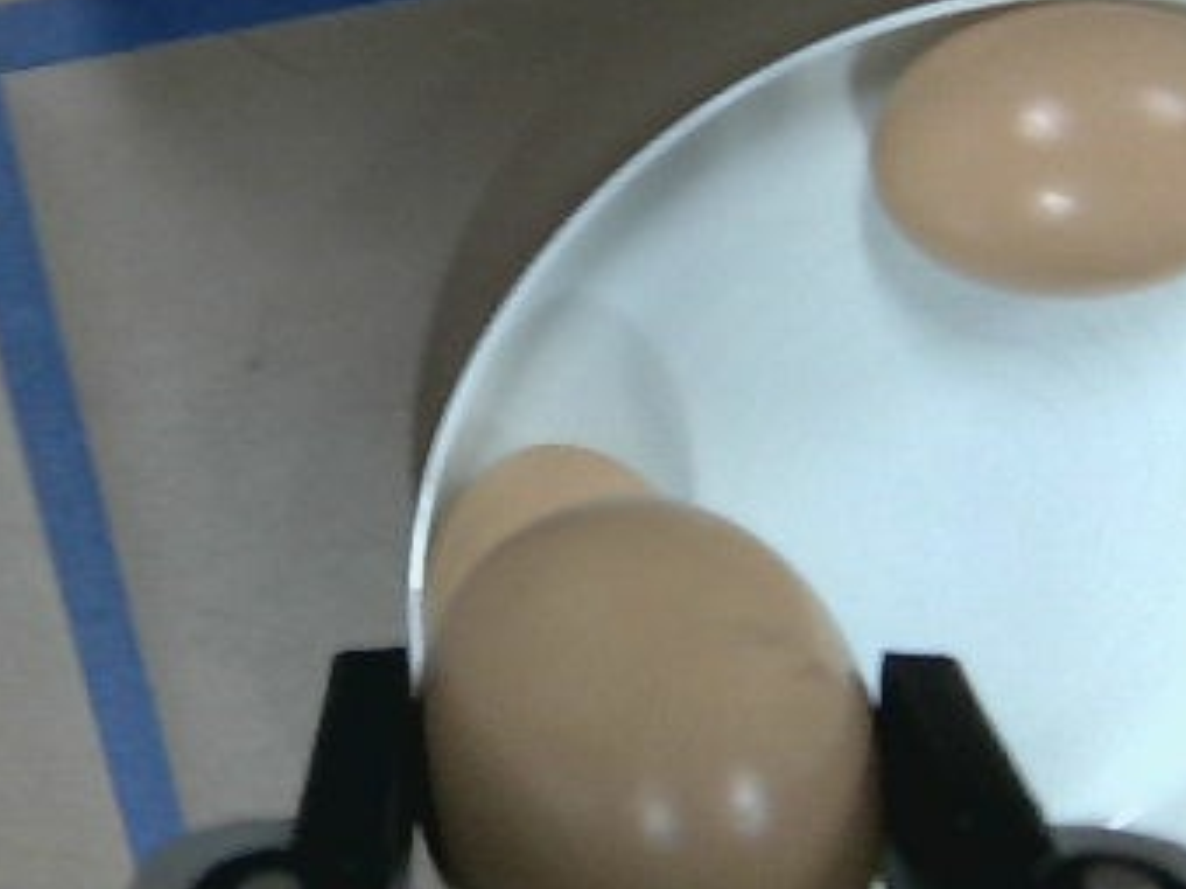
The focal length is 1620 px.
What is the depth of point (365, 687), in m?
0.142
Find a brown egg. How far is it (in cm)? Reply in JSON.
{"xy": [1079, 141], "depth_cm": 22.2}
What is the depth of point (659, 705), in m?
0.133
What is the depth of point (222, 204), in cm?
23.9
